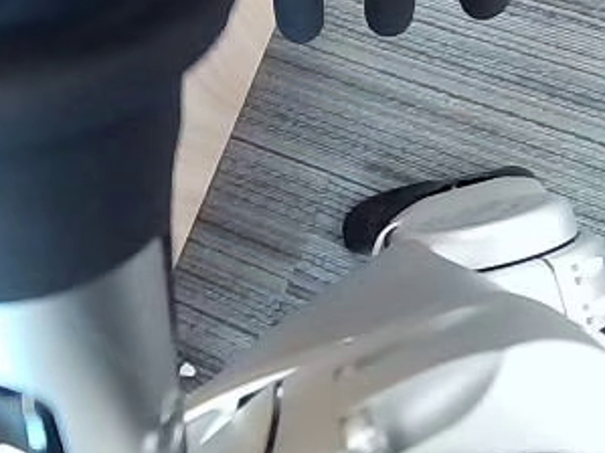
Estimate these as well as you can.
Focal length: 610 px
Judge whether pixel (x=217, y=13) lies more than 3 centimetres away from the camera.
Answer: yes
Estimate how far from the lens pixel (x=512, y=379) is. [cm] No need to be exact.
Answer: The camera is 9 centimetres from pixel (x=512, y=379).
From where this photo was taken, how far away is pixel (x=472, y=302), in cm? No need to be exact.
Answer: I'd estimate 12 centimetres.
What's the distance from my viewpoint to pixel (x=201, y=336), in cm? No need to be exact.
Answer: The depth is 64 centimetres.
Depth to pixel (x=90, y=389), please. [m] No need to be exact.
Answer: Maybe 0.07 metres.
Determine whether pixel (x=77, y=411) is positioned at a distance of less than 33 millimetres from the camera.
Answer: no
